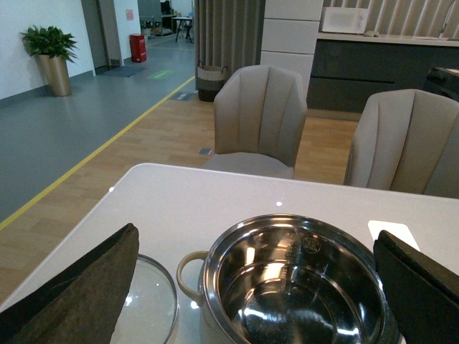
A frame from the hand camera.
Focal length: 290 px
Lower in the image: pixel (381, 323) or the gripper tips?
In the image, pixel (381, 323) appears lower than the gripper tips.
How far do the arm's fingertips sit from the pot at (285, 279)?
39.3 cm from the fingertips.
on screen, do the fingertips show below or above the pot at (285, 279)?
The fingertips appear above the pot at (285, 279) in the image.
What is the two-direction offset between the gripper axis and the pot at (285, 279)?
Go 8.3 cm right and 30.3 cm down.
